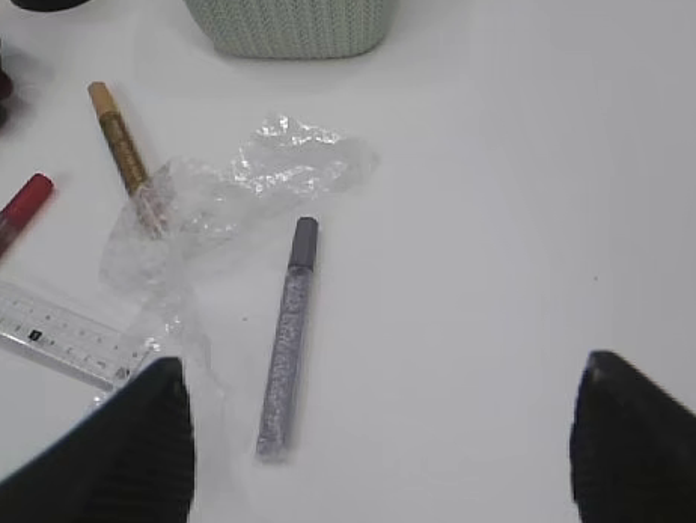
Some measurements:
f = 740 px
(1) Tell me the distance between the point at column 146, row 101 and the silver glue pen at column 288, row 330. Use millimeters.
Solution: Around 204mm, point to point.
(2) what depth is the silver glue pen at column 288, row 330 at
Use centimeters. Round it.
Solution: About 36cm.
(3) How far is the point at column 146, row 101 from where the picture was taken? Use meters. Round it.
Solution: Maybe 0.48m.
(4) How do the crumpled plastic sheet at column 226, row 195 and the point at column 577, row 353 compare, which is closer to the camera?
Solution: The closer one is the point at column 577, row 353.
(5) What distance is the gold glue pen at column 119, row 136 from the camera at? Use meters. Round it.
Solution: About 0.44m.
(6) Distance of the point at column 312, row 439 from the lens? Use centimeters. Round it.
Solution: 35cm, roughly.
